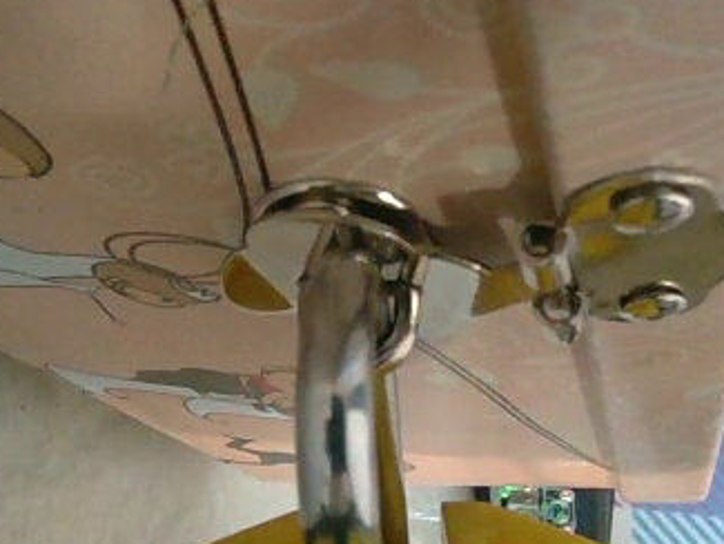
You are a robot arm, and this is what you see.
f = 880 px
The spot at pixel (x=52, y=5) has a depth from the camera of 5.2 centimeters.
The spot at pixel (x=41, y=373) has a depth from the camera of 13.9 centimeters.
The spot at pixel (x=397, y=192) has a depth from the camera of 6.6 centimeters.
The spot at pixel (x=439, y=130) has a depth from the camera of 5.9 centimeters.
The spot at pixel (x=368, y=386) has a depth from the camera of 6.1 centimeters.
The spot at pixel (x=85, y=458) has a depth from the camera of 15.0 centimeters.
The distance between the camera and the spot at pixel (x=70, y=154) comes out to 6.6 centimeters.
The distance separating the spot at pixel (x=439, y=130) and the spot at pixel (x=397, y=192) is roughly 0.8 centimeters.
